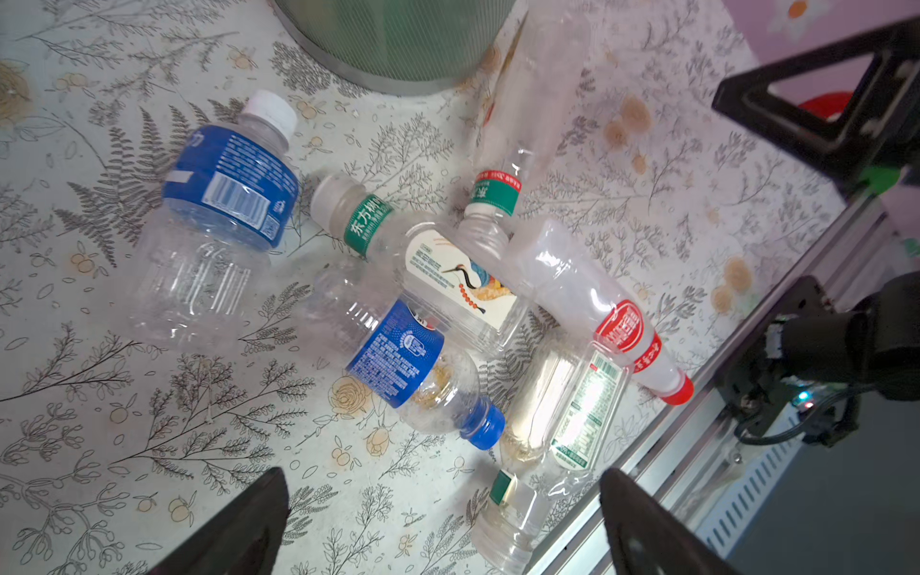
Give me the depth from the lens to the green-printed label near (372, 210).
0.218m
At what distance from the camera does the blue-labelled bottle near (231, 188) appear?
0.183m
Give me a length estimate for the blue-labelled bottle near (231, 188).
0.158m
